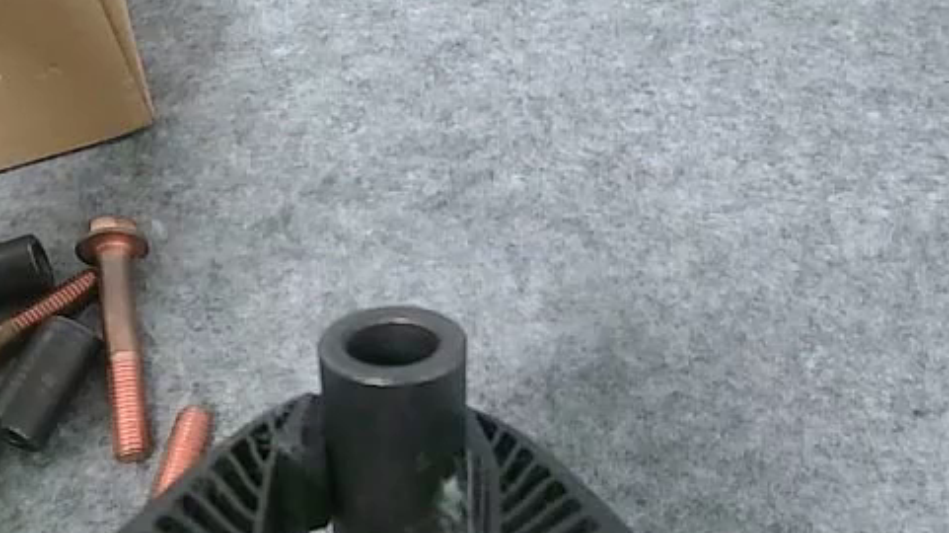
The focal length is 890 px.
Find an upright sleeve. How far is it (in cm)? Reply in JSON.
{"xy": [393, 417], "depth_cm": 11.3}
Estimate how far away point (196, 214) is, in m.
0.289
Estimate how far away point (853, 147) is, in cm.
30.2
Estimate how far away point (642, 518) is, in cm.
23.5
